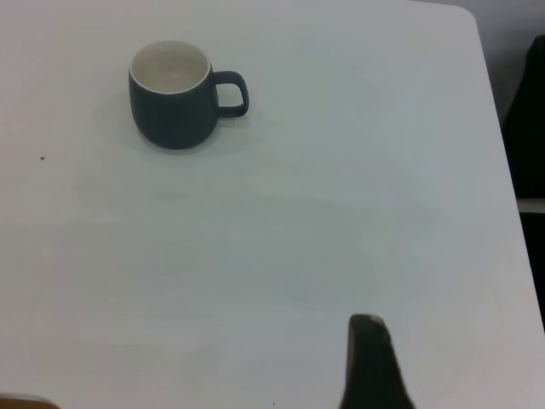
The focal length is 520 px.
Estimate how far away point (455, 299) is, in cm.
50.4
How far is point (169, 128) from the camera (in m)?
0.539
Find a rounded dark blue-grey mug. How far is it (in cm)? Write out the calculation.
Location: (173, 78)
Edges: (151, 43), (210, 133)
Apparent size = √((210 - 151)² + (133 - 43)²) = 108 px
True size ≈ 11.0 cm
Depth = focal length × true size / apparent size = 520 × 11.0 / 108 = 53.0 cm
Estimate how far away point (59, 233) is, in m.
0.517
